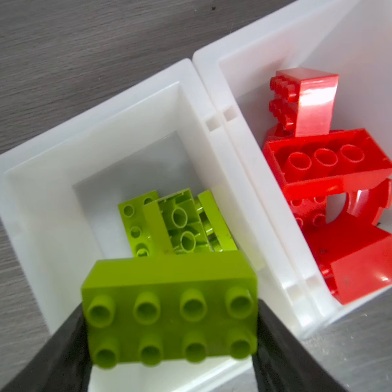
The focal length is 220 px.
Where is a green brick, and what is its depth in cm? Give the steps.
Location: (168, 341)
Endpoints: (84, 314), (257, 302)
Size in pixels = √((257 - 84)² + (314 - 302)²) = 173 px
Real size ≈ 5.8 cm
Depth = focal length × real size / size in pixels = 220 × 5.8 / 173 = 7.4 cm
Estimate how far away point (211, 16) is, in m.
0.196
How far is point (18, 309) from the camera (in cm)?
18.4
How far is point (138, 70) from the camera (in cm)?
19.4
